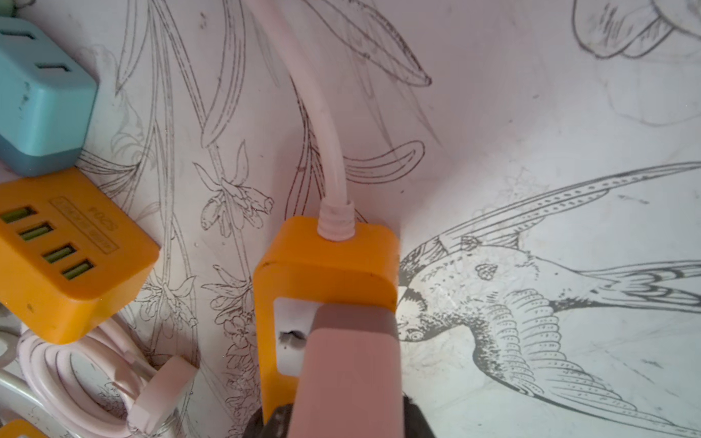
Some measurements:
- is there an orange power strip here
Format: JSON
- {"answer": true}
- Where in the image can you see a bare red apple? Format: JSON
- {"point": null}
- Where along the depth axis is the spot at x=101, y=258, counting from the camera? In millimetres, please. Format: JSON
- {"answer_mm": 150}
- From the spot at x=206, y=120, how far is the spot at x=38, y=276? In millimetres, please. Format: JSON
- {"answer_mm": 86}
